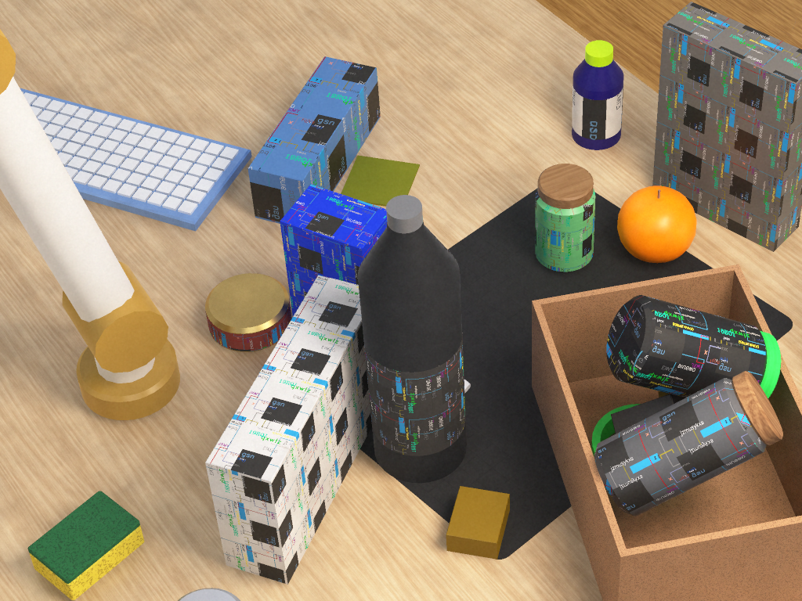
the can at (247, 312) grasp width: 8 centimeters
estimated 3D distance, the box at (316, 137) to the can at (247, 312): 23 centimeters
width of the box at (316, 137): 9 centimeters
